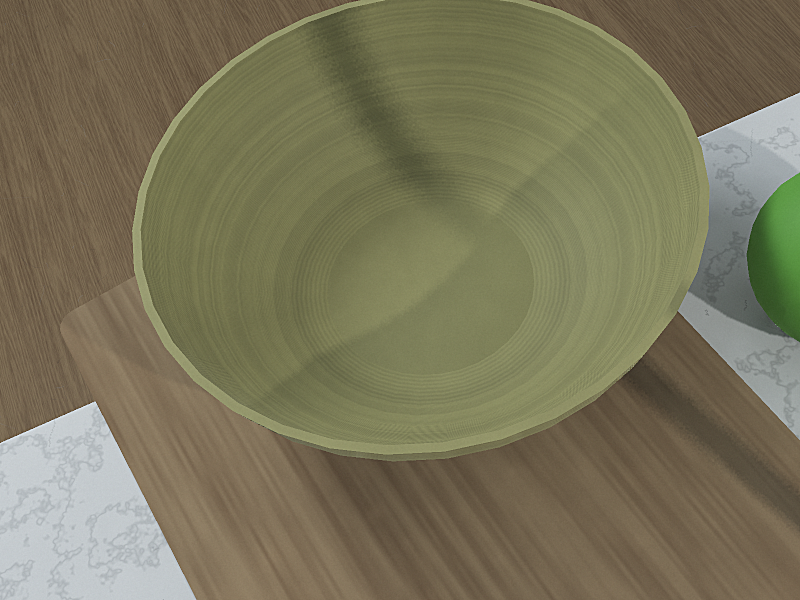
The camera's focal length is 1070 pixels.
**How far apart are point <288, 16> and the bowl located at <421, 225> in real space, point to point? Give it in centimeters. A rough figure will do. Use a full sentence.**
The Euclidean distance from point <288, 16> to the bowl located at <421, 225> measures 106 cm.

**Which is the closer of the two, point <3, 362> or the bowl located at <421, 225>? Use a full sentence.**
Between point <3, 362> and the bowl located at <421, 225>, the one more in the foreground is the bowl located at <421, 225>.

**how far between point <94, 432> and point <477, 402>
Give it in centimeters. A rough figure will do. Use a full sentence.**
The vector from point <94, 432> to point <477, 402> has a length of 14 cm.

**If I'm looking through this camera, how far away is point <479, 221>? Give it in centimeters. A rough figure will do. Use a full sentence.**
In this image, the depth of point <479, 221> is roughly 43 cm.

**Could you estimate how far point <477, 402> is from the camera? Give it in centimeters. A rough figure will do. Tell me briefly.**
The depth of point <477, 402> is 38 cm.

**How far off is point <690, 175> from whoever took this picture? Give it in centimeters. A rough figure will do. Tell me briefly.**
The z-distance from the camera to point <690, 175> is 36 cm.

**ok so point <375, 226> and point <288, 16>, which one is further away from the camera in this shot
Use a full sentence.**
Between point <375, 226> and point <288, 16>, the greater distance from the camera belongs to point <288, 16>.

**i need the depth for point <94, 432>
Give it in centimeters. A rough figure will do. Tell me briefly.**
The range from the camera to point <94, 432> is 40 cm.

